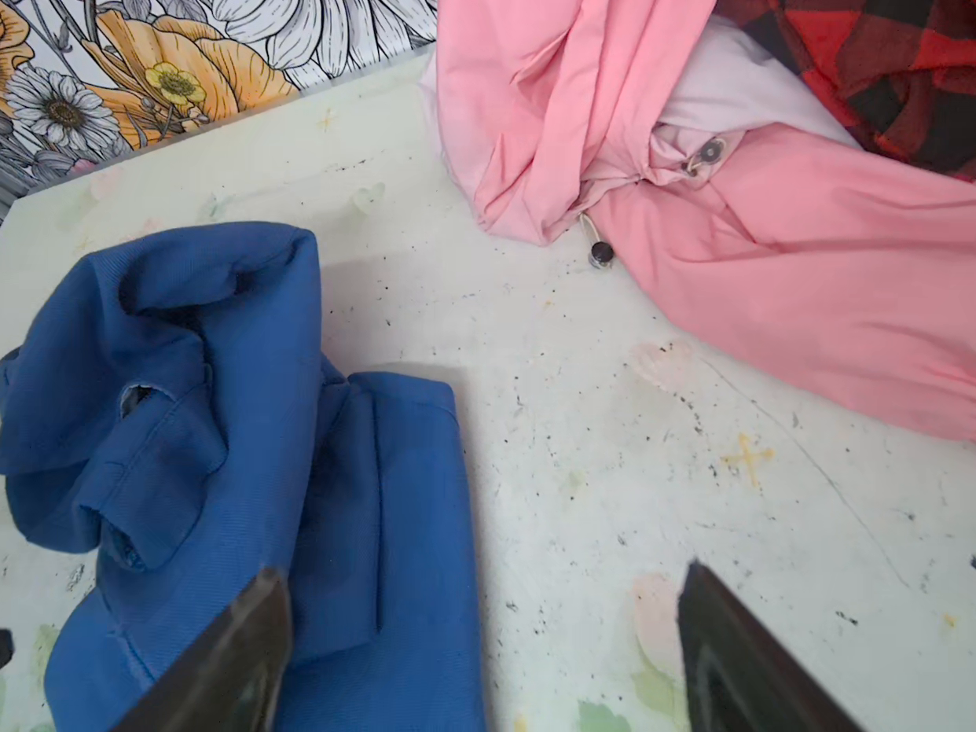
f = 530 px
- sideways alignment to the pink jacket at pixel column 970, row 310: right: 20 centimetres
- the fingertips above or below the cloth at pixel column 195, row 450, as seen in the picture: below
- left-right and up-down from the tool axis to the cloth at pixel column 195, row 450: left: 14 centimetres, down: 10 centimetres
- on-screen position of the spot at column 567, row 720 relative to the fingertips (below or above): below
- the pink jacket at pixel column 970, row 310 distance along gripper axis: 13 centimetres
